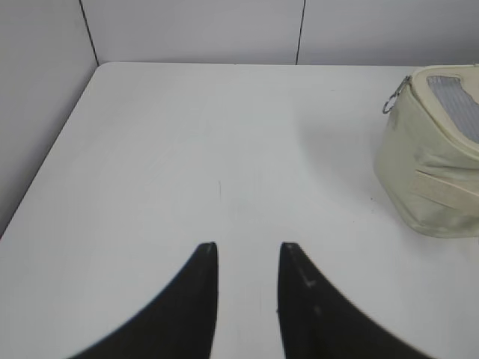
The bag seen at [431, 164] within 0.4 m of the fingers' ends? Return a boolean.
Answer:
True
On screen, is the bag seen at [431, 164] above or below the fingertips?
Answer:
Above
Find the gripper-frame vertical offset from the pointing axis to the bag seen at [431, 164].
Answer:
Down 0.053 m
